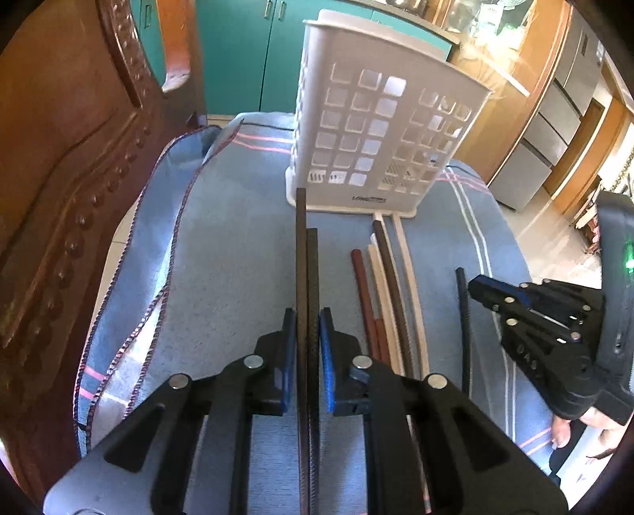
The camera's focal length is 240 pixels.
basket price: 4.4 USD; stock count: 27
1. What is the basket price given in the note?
4.4 USD
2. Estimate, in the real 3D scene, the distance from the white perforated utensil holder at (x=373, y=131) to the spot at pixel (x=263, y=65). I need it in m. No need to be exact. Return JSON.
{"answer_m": 1.12}
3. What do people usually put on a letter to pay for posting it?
A postage stamp
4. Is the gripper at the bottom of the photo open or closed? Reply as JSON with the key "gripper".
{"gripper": "open"}
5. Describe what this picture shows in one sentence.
A robot gripper reaches over a blue cloth where several chopsticks lie in front of a white perforated basket, with a second gripper at the right and teal cabinets behind.
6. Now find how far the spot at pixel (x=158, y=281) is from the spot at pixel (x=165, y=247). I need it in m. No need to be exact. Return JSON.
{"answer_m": 0.03}
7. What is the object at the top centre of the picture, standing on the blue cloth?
A white plastic basket with holes
